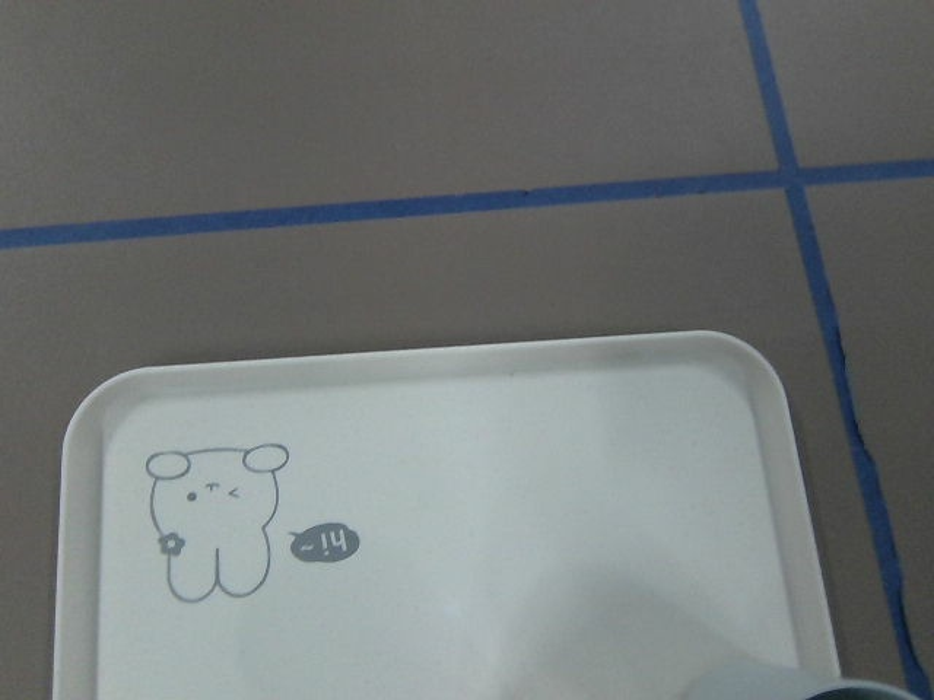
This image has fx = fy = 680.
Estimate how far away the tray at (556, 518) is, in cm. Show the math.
Real size ≈ 31.6 cm
Edges: (59, 554), (807, 507)
Size in the image = sqrt((807 - 59)^2 + (554 - 507)^2) = 749 px
Depth = focal length * real size / size in the image = 680 * 31.6 / 749 = 28.7 cm
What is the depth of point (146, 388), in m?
0.30
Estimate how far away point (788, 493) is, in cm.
29.7
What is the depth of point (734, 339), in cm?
30.3
